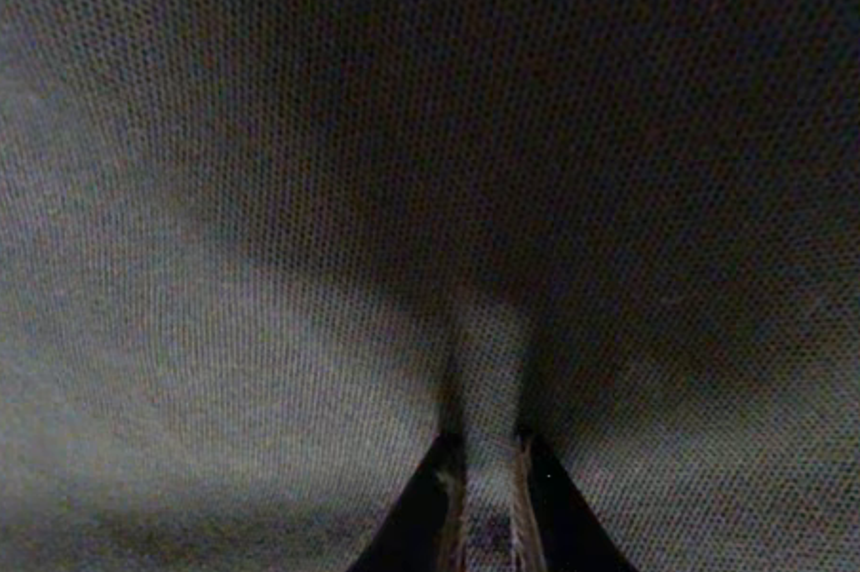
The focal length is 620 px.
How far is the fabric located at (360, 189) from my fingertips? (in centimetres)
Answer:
5.0 centimetres.
